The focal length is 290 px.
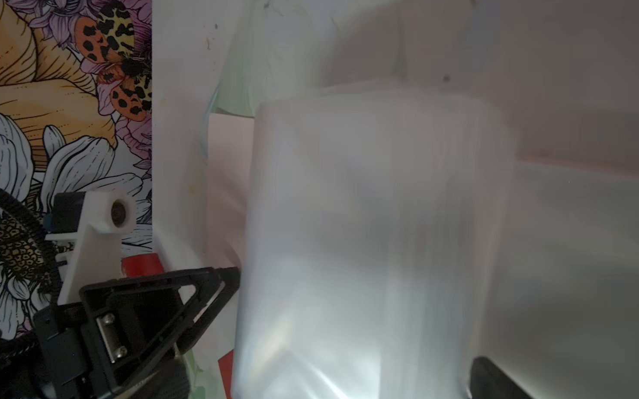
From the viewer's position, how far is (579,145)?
0.321 feet

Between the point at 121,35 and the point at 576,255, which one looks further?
the point at 121,35

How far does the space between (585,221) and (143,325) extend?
249 millimetres

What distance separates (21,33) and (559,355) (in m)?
0.59

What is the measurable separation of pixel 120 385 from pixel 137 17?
0.48 metres

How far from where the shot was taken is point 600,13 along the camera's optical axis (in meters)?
0.09

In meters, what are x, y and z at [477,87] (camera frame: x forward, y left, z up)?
(0.120, -0.066, 0.043)

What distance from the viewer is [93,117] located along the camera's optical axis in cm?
44.2

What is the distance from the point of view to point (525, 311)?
0.327ft

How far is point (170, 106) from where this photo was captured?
0.37 m

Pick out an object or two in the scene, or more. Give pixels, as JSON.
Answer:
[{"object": "clear sleeves", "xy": [367, 225]}]

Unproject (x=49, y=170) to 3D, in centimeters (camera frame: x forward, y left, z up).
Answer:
(42.4, 38.4, 3.8)

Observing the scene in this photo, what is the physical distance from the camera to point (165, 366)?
0.284ft

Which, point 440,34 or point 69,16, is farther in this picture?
point 69,16

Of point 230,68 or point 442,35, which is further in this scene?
point 230,68

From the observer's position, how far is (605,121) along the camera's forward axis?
93 millimetres

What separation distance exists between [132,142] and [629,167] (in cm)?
56.5

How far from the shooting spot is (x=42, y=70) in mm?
399
